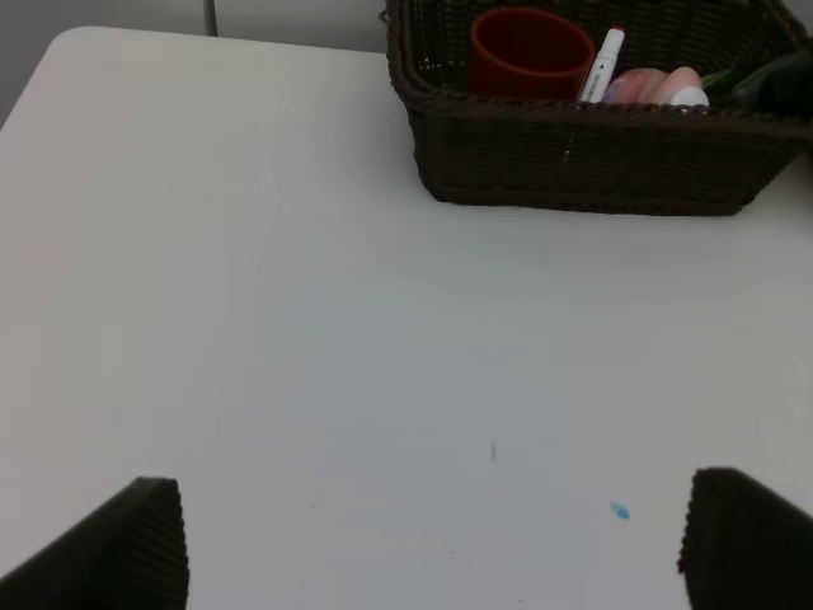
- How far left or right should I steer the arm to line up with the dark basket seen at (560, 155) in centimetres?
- From here, 9.5 centimeters right.
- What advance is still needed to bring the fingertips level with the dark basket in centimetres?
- That'd be 40.2 centimeters.
